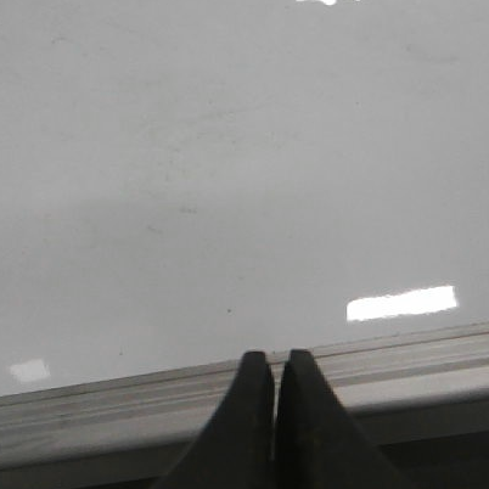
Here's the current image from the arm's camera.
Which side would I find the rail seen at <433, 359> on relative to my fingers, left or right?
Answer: right
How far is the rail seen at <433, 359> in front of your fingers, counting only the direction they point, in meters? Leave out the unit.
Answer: 0.05
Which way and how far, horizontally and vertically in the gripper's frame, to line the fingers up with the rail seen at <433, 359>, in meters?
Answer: right by 0.05, down by 0.03
